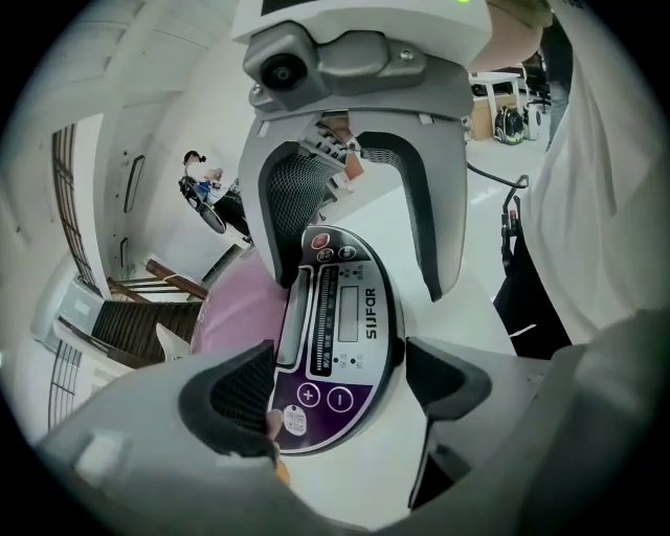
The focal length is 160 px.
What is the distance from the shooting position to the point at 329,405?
0.08 metres

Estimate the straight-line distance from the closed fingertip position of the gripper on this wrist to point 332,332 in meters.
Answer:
0.02

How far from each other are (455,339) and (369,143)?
285 mm

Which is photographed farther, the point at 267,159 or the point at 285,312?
the point at 285,312

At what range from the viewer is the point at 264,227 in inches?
4.20

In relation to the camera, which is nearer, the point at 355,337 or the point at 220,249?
the point at 355,337

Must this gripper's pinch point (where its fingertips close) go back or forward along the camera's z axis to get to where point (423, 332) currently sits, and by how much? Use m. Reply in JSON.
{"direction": "forward", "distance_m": 0.126}

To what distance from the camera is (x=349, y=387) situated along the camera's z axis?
0.261 feet

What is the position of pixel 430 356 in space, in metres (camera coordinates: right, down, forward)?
(0.031, 0.031, 0.044)

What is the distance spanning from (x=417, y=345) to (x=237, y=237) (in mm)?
2790

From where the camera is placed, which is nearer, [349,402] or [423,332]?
[349,402]

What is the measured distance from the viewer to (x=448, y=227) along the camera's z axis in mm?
77

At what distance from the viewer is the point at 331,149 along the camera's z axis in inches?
4.84

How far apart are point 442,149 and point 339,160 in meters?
0.10

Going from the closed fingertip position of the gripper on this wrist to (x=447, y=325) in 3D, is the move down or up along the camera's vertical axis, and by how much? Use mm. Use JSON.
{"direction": "down", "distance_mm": 49}

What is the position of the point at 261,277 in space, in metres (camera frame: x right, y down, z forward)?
(-0.075, 0.014, 0.146)

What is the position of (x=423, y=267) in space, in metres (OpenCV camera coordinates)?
(0.055, 0.003, 0.093)

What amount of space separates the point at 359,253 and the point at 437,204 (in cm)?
7.3

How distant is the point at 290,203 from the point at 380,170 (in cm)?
234.9

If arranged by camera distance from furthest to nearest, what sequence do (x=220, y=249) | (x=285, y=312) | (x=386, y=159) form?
(x=220, y=249) → (x=285, y=312) → (x=386, y=159)

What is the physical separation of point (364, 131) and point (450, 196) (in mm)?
58

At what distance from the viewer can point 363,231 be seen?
449 millimetres

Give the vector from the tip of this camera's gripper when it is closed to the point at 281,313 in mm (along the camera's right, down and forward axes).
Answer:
(-53, -13, 9)

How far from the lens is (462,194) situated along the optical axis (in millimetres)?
68

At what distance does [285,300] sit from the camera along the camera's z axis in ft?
0.41

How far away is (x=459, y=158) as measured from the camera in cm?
6.2

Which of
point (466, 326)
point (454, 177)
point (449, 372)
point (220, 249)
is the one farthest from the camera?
point (220, 249)
